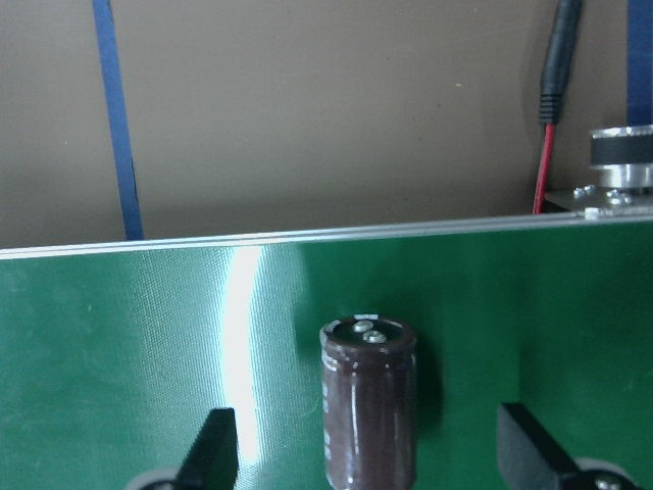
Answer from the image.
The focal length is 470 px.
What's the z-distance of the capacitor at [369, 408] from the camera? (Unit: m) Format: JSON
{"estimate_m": 0.148}
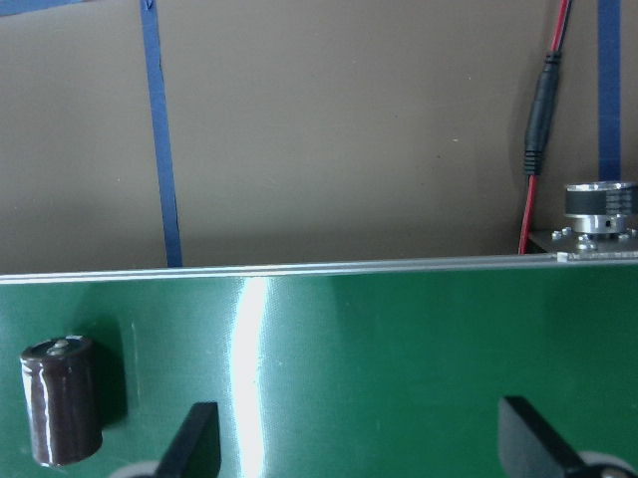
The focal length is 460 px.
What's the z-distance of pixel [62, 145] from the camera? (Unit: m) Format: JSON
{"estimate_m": 0.291}
